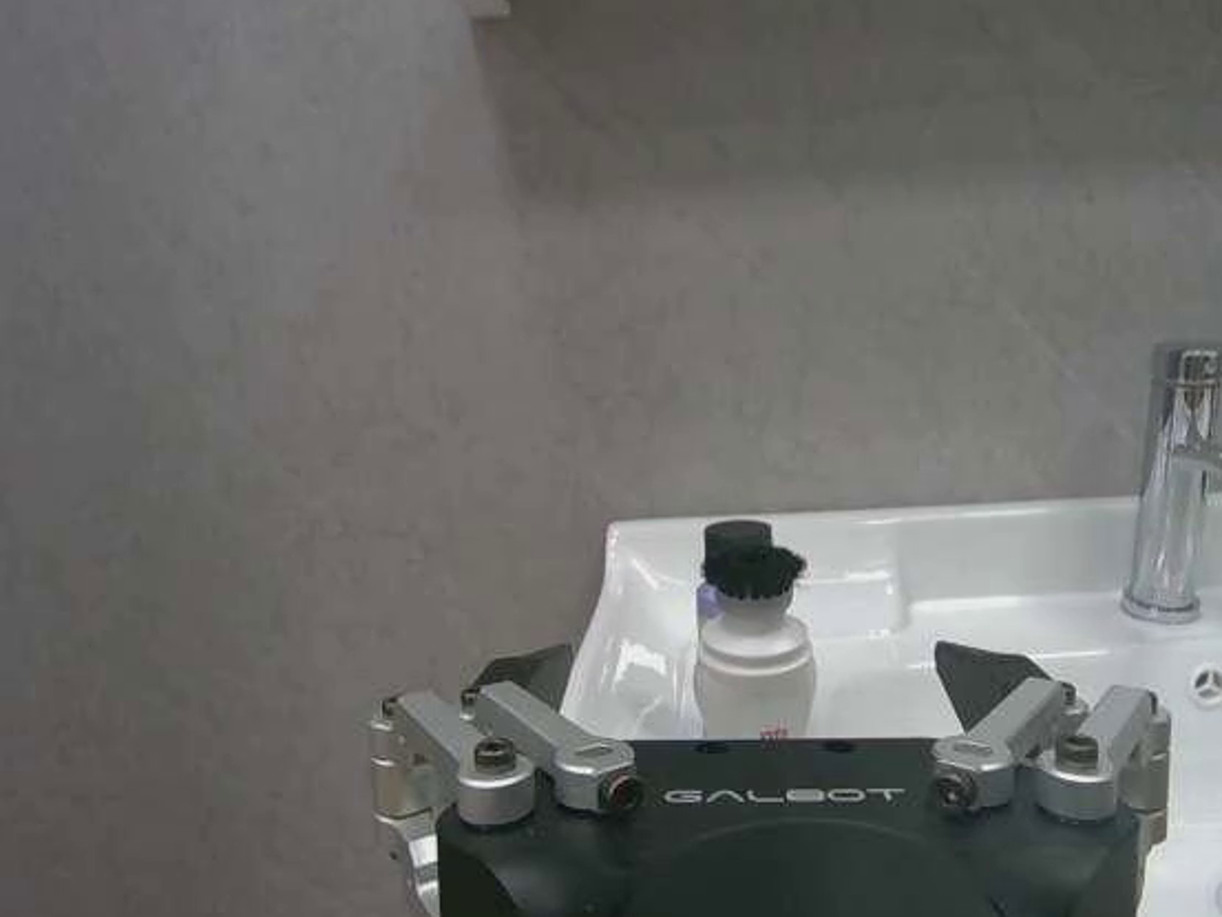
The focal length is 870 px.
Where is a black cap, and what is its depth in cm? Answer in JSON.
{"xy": [748, 573], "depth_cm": 28.6}
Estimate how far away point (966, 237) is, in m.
0.619
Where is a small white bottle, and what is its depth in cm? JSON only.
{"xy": [754, 679], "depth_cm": 28.5}
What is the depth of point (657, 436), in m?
0.645
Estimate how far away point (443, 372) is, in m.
0.636
